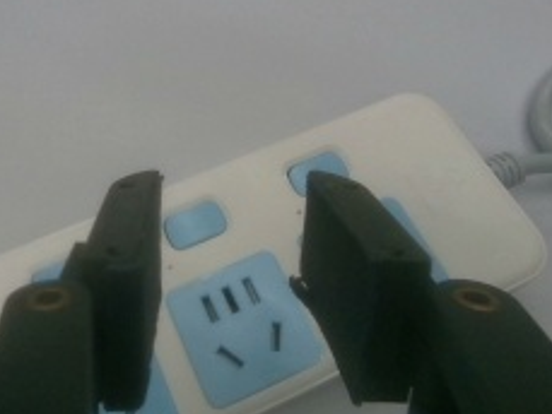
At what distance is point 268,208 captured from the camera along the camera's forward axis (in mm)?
164

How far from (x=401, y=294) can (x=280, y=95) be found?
0.153 m

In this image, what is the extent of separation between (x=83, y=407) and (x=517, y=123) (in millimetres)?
213

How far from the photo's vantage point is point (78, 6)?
8.85 inches

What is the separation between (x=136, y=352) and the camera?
74 mm

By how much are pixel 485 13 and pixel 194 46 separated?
131mm

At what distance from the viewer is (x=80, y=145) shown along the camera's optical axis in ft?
0.647

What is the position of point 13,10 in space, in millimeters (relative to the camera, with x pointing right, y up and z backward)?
(-120, 90, -220)

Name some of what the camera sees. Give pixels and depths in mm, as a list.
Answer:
- small button (194, 222): 159 mm

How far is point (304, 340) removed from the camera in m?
0.149

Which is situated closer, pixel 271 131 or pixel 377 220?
pixel 377 220

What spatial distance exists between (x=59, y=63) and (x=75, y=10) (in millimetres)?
31

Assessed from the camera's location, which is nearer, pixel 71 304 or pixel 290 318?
pixel 71 304

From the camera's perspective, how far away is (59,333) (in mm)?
60

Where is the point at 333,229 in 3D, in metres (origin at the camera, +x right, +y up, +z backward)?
(0.009, -0.004, -0.089)

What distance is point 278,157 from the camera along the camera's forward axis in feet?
0.563

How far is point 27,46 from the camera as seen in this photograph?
0.699 ft

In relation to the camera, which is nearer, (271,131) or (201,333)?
(201,333)
